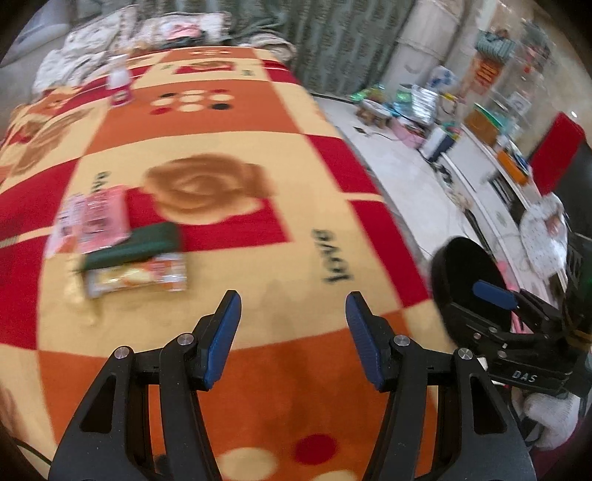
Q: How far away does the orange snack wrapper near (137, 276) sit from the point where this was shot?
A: 11.1 centimetres
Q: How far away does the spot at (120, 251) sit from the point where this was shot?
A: 10.7 centimetres
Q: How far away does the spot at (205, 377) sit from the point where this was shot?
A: 6.1 centimetres
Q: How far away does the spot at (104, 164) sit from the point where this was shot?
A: 16.7 centimetres
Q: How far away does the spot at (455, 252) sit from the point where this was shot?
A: 24.9 centimetres
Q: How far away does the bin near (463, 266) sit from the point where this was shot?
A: 25.4 centimetres
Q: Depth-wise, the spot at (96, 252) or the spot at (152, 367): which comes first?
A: the spot at (152, 367)
